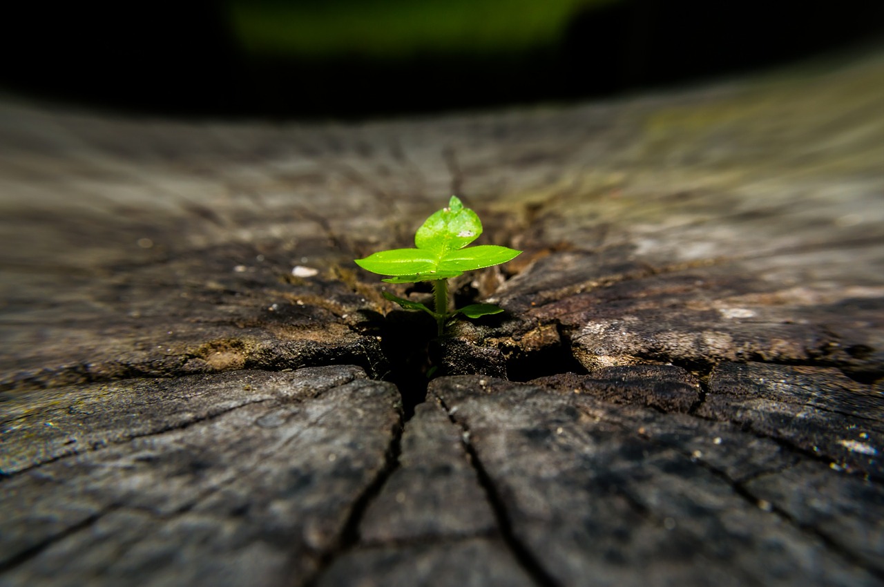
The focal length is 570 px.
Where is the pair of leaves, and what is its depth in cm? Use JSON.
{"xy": [439, 250], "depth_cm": 14.0}
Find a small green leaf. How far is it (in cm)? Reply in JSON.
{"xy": [400, 262], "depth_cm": 13.6}
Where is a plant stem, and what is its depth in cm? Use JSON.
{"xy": [441, 302], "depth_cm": 13.7}
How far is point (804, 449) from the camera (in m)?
0.099
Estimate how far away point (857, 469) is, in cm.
9.6
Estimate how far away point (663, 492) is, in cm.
9.0
